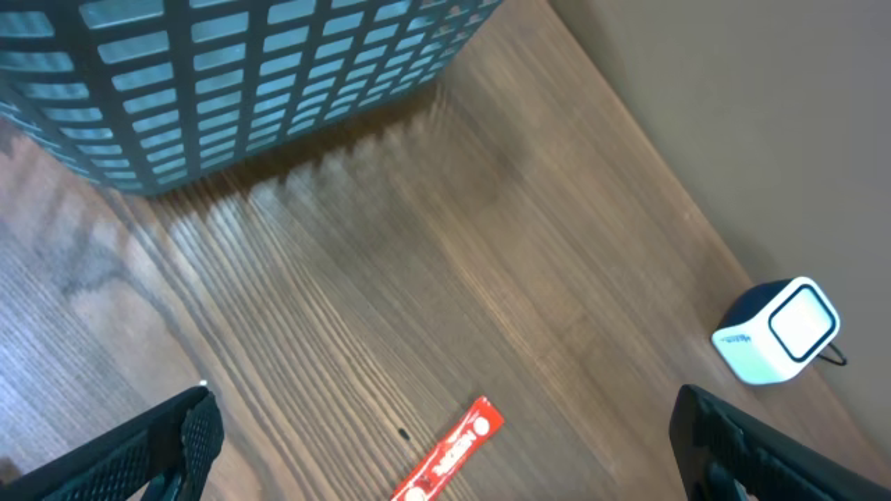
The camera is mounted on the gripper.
the red packet from fingertips, gripper axes: Right by 0.032 m; down by 0.254 m; forward by 0.234 m
